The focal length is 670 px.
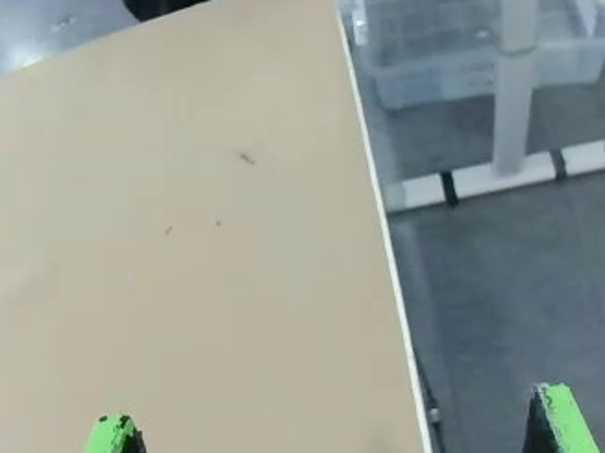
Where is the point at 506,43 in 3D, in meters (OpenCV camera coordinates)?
(0.300, -0.274, 0.941)

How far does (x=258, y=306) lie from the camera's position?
0.362 m

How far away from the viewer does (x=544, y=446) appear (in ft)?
0.371

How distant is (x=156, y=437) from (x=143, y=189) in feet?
0.520

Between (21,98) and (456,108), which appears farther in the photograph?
(456,108)

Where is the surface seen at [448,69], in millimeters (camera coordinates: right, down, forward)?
(310, -337, 1385)

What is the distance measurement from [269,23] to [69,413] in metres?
0.290

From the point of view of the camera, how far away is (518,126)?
1177mm

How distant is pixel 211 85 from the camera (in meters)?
0.444

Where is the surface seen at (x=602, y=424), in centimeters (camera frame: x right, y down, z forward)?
(57.3, 37.6, 116.0)

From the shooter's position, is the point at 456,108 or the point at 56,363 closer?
the point at 56,363

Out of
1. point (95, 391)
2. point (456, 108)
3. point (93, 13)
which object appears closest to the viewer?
point (95, 391)

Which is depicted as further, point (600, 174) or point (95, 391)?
point (600, 174)

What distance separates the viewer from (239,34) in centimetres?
46.0

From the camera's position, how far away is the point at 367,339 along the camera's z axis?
1.103 ft

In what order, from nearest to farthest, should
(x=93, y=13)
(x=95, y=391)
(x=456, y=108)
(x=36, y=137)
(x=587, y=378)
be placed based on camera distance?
(x=95, y=391) → (x=36, y=137) → (x=587, y=378) → (x=456, y=108) → (x=93, y=13)

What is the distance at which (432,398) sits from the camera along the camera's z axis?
1.250m

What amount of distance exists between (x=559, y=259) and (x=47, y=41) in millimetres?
1602

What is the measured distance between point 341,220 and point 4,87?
31.9 cm

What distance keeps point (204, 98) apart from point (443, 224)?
1027mm

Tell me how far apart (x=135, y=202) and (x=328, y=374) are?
6.69 inches

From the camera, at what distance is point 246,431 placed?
1.086 feet

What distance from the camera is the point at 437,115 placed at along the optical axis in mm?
1502
